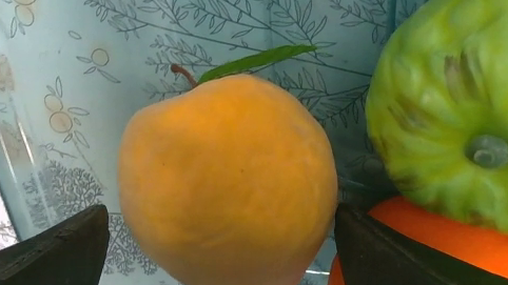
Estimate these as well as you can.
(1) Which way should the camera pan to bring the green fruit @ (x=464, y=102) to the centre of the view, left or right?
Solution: right
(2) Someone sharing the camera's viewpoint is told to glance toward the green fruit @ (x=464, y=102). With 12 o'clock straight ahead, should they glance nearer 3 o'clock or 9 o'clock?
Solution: 3 o'clock
